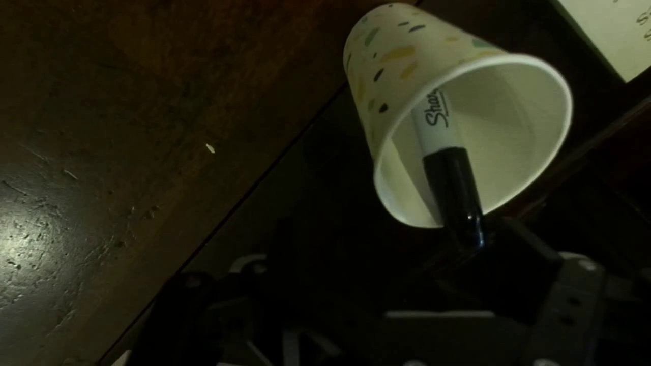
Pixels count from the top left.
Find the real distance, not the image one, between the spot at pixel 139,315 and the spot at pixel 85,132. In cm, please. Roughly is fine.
23 centimetres
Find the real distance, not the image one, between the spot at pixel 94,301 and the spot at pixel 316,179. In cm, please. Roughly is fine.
25 centimetres
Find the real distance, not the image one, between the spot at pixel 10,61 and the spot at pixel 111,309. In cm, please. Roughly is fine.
26 centimetres
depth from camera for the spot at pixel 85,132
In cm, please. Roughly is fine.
24 centimetres
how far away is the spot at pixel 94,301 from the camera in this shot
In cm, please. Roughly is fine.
36 centimetres
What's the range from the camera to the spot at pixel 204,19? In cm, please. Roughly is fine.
21 centimetres
